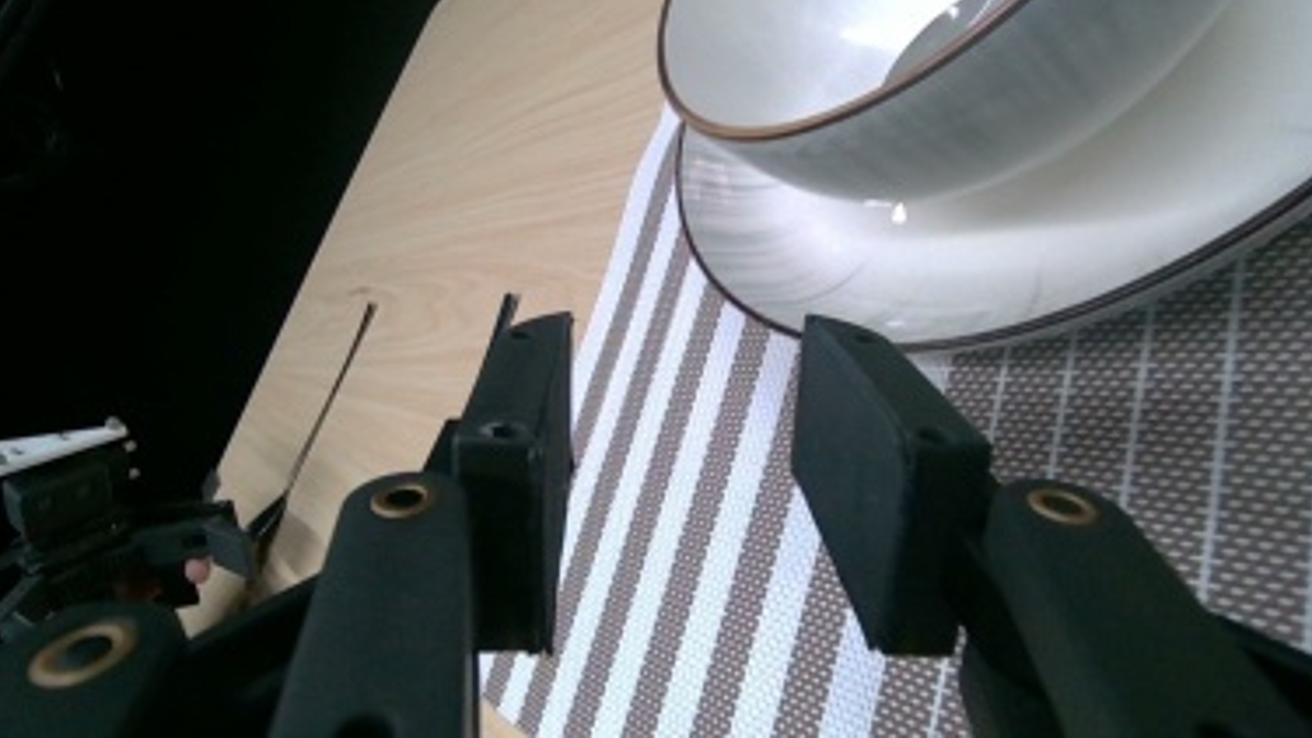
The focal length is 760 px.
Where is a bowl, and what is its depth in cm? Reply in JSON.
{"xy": [907, 40], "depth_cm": 19.1}
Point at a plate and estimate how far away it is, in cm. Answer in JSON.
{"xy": [1002, 264], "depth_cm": 16.2}
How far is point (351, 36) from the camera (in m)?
1.29
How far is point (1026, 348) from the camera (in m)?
0.16
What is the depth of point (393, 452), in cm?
38.5
